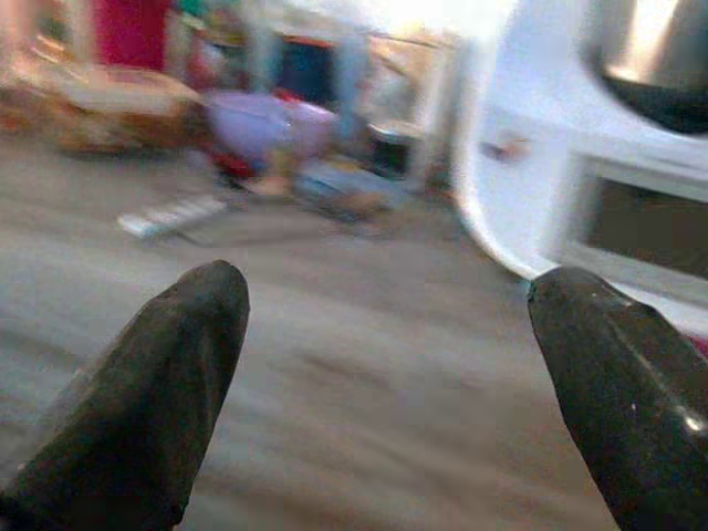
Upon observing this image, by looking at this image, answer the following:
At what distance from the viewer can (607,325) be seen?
71 mm

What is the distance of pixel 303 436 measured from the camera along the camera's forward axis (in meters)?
0.17

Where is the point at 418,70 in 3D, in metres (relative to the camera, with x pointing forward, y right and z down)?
(0.514, 0.077, -0.218)

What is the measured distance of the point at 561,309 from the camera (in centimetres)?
8.4

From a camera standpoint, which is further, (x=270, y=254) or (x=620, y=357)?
(x=270, y=254)

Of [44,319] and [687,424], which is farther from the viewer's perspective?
[44,319]

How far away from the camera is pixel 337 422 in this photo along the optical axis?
0.577 ft

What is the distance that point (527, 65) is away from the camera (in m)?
0.35

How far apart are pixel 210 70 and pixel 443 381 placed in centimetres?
54.0

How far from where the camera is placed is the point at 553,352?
0.09 meters

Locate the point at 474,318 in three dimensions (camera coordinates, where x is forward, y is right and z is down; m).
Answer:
(0.269, 0.074, 0.036)

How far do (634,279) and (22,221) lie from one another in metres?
0.39

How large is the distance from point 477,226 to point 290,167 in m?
0.20

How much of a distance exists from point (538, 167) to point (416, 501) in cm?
24.4

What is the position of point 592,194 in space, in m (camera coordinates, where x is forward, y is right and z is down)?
(0.297, 0.161, -0.043)

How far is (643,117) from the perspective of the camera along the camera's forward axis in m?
0.31

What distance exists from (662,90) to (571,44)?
0.08m

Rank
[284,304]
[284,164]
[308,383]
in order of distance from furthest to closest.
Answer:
[284,164], [284,304], [308,383]

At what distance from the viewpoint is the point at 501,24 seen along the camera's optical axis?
358 millimetres

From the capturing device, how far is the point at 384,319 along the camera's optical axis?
250 mm

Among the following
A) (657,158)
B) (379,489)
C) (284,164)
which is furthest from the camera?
(284,164)

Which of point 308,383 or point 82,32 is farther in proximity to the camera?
point 82,32

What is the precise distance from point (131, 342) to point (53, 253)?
0.769 feet
